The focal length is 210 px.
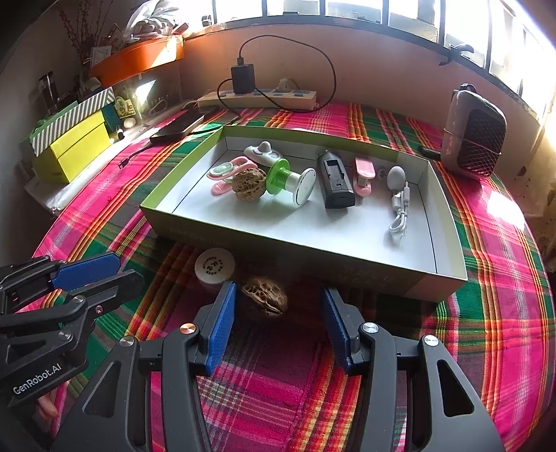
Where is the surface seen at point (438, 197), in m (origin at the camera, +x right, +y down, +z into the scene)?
(0.147, -0.033, 0.152)

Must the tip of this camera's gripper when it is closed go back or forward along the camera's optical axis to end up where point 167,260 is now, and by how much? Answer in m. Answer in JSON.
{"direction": "forward", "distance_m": 0.024}

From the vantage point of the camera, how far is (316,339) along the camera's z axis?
0.376 ft

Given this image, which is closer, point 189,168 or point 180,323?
point 180,323

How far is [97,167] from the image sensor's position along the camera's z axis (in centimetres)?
28.3

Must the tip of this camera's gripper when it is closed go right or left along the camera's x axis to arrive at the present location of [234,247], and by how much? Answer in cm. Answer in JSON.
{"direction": "left", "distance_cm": 2.8}

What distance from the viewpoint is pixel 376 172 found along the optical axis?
0.209 meters

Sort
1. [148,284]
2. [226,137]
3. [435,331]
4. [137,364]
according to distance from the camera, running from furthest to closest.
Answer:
[226,137], [148,284], [435,331], [137,364]

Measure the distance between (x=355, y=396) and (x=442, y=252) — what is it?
124 mm

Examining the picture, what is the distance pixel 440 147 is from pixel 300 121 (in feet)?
0.886

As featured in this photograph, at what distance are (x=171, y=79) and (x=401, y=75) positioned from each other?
57.4 cm

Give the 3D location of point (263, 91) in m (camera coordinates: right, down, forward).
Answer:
(-0.027, -0.300, 0.382)

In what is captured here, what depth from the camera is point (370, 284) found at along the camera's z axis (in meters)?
0.122

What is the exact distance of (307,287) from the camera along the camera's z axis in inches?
5.38

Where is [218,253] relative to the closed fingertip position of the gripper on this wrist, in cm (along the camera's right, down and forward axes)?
(-3.8, -2.4, 0.4)

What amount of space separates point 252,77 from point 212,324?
469 millimetres

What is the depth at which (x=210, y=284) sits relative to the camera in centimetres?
12.1

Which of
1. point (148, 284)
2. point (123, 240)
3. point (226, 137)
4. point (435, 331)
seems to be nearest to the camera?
point (435, 331)

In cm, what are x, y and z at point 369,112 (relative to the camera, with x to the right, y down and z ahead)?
(19.9, -25.9, 37.3)

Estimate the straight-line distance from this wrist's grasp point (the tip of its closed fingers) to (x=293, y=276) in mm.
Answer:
17

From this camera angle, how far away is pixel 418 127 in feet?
1.129

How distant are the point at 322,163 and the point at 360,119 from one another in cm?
23.7

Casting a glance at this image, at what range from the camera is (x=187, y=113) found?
0.361 m

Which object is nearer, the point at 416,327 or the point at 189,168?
the point at 416,327

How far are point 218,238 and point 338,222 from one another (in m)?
0.096

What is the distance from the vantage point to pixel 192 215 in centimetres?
18.0

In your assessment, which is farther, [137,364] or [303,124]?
[303,124]
